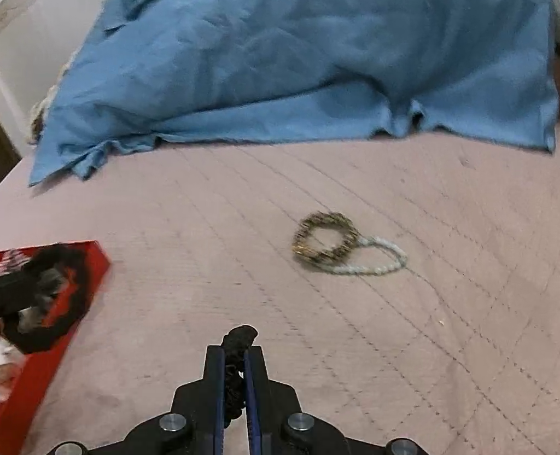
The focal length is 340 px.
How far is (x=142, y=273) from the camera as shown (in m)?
0.310

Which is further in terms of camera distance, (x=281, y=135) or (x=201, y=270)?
(x=281, y=135)

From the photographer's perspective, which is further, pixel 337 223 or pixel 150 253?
pixel 150 253

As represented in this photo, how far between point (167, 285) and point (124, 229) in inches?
5.14

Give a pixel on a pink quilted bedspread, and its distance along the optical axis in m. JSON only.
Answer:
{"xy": [426, 355], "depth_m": 0.199}

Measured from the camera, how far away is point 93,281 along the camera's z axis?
0.979 feet

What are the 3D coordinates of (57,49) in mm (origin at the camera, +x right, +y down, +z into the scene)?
(-686, -616, 805)

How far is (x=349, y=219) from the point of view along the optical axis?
313 mm

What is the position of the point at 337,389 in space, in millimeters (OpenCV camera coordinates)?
(39, 101, 195)

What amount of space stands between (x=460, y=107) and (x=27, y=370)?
597 millimetres

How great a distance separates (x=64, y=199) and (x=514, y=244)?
24.60 inches

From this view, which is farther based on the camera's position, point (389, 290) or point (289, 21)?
point (289, 21)

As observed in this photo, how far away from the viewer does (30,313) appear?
23.1 centimetres

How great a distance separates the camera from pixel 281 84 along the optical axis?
18.52 inches

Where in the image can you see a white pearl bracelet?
(385, 257)

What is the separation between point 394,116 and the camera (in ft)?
1.426

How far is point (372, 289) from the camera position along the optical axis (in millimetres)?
250

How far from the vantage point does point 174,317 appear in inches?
10.35

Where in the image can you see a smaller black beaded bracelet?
(237,336)

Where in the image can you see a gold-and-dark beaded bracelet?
[325, 238]

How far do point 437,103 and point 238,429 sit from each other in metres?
0.479
